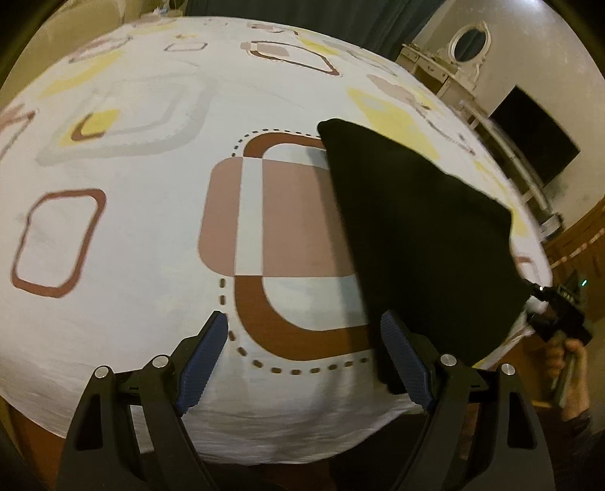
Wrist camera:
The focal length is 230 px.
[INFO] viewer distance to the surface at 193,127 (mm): 204
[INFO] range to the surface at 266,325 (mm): 140
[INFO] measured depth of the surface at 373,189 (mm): 168
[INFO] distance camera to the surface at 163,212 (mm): 150
